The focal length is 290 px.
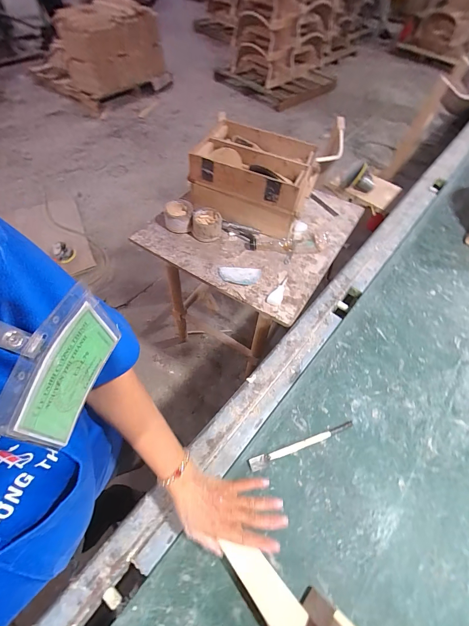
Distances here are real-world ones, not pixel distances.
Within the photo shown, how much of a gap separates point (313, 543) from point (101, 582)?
31.2 cm

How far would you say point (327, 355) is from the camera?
0.631m

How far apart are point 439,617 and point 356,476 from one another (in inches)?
7.56

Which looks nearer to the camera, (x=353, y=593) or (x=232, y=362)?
(x=353, y=593)

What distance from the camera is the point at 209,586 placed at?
0.416m

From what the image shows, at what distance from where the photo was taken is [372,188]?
1187mm

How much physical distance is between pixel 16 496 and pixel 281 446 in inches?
16.59

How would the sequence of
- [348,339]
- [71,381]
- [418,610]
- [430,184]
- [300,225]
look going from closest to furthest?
[71,381] → [418,610] → [348,339] → [300,225] → [430,184]

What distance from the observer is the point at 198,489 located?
0.422m

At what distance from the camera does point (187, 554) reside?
43.2cm

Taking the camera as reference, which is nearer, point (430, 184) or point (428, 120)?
point (430, 184)

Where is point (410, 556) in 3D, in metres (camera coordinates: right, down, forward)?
(0.269, 0.372, 0.447)

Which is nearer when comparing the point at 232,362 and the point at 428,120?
the point at 232,362

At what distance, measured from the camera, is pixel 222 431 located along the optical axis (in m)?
0.536

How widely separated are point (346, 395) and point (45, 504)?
20.68 inches

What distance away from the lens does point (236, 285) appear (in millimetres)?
751

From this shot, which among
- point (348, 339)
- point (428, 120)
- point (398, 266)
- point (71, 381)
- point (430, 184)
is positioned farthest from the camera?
point (428, 120)

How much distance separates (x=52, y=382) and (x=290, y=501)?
0.439 meters

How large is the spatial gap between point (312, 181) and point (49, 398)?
3.101 ft

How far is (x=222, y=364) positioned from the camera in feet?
4.342

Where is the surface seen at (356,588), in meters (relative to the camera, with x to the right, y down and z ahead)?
(0.177, 0.401, 0.425)

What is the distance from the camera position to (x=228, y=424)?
0.542 meters

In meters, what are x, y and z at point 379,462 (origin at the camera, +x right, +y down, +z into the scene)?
(0.258, 0.267, 0.522)
